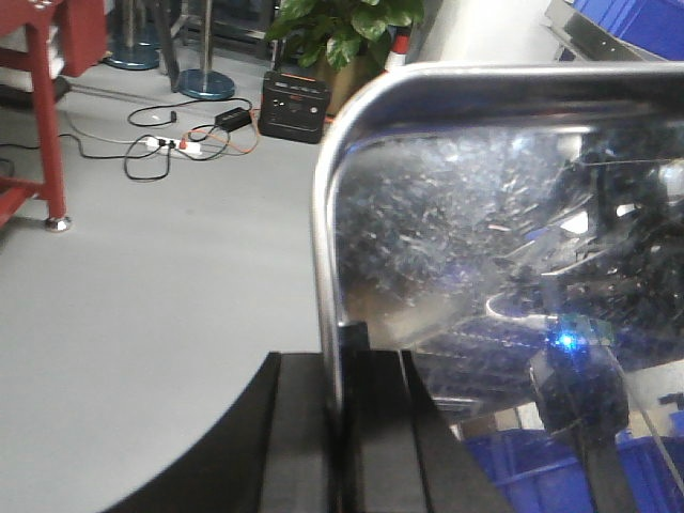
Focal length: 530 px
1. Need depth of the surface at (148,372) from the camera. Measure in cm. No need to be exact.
135 centimetres
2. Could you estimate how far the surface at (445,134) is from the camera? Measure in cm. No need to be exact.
16 centimetres
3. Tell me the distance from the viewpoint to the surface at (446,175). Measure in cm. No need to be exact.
16 centimetres
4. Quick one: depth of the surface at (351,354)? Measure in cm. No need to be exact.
11 centimetres
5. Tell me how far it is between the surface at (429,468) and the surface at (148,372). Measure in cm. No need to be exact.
140 centimetres
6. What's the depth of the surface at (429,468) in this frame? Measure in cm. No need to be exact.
8 centimetres
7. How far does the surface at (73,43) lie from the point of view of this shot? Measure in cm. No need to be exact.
158 centimetres
